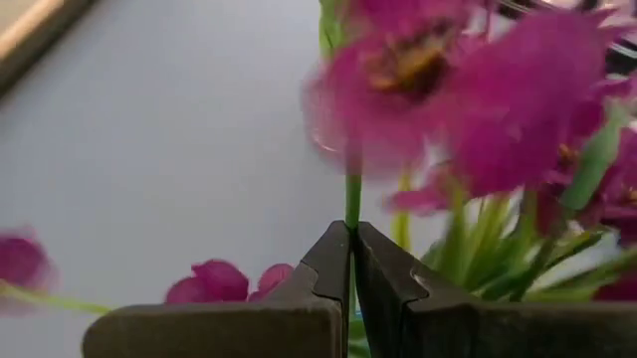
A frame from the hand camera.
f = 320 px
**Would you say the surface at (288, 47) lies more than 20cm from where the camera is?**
Yes.

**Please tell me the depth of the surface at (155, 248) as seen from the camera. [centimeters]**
28.6cm.

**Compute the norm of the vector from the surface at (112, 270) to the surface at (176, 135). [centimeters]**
14.6cm.

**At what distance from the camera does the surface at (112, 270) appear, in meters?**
0.269m.

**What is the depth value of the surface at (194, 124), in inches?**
13.9in.

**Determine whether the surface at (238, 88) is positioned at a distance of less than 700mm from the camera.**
Yes.

